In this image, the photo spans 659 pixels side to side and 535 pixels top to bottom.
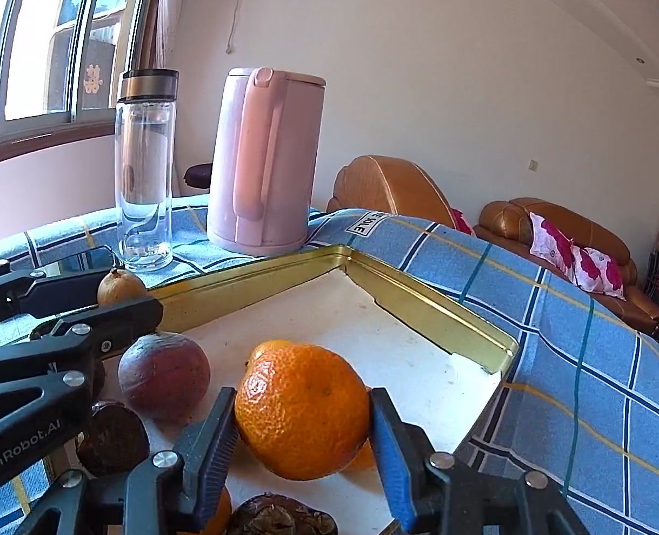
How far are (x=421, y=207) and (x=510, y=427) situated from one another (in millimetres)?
1108

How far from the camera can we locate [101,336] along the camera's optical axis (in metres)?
0.102

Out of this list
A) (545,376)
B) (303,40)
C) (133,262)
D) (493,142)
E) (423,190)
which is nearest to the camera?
(545,376)

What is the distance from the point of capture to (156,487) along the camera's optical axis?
0.179 feet

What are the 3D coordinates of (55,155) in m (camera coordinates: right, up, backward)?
(-1.141, 0.536, -1.001)

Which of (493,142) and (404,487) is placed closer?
(404,487)

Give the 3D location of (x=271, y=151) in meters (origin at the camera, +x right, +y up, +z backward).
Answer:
(-0.057, 0.119, -0.322)

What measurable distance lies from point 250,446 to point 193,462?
0.024 meters

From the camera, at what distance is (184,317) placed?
0.223 meters

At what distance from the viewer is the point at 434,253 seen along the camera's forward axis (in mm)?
383

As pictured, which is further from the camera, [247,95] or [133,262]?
[133,262]

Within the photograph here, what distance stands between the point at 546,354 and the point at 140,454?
13.45 inches

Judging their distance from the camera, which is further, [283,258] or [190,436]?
[283,258]

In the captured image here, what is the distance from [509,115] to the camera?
222.1cm

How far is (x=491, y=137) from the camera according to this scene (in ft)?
7.561

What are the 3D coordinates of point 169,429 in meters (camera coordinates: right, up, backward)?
(-0.087, -0.087, -0.149)

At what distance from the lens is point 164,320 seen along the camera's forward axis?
211 mm

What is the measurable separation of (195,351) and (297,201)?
0.277m

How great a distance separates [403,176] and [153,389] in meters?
1.338

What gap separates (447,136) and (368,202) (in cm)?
135.5

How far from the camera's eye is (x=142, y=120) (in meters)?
0.266

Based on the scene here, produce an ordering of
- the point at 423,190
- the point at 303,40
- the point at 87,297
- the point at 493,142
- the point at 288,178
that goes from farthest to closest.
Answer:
the point at 493,142 > the point at 303,40 > the point at 423,190 > the point at 288,178 > the point at 87,297

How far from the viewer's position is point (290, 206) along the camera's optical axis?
1.312 ft
